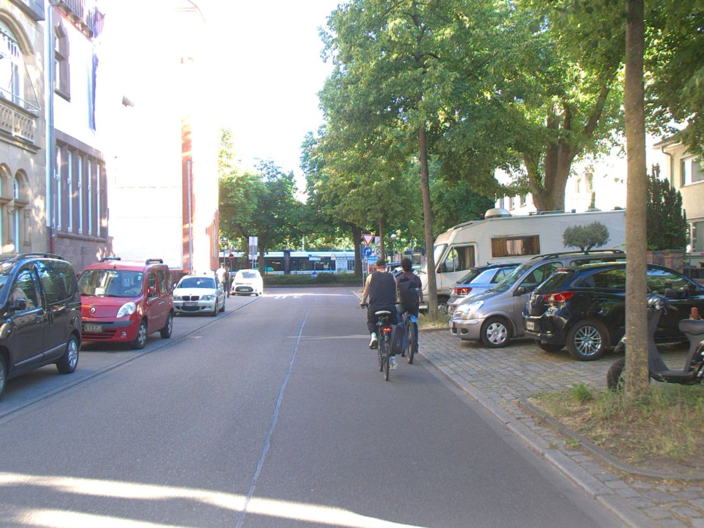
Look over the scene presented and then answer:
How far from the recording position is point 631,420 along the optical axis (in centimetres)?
684

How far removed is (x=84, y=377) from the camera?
1158cm

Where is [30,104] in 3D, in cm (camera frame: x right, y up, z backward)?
(-854, 404, -1975)

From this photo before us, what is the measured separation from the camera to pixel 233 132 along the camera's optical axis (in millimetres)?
55748

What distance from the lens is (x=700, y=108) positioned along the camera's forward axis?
6.62 meters

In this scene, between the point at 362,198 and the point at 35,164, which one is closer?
the point at 35,164

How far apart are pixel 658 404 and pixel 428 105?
36.7 feet

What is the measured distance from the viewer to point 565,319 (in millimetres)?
11887

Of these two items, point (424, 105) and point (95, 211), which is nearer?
point (424, 105)

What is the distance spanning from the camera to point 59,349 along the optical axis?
1111 cm

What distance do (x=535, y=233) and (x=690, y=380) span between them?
14.3 m

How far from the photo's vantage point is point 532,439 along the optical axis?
276 inches

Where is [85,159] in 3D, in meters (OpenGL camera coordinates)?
(-8.69, 3.23, -24.23)

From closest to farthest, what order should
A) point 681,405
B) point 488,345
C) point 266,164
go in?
point 681,405 < point 488,345 < point 266,164

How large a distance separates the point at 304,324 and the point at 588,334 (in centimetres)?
1175

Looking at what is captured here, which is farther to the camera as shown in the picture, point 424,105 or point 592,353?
point 424,105

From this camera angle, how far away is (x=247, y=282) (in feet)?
145

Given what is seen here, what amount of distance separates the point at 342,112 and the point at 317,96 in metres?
0.89

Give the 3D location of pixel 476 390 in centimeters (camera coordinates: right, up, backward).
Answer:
(165, -160, -995)

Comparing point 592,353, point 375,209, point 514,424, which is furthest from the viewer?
point 375,209

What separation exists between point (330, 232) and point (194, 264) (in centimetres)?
2525

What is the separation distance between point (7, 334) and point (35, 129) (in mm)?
11884

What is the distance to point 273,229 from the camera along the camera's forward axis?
67.0m
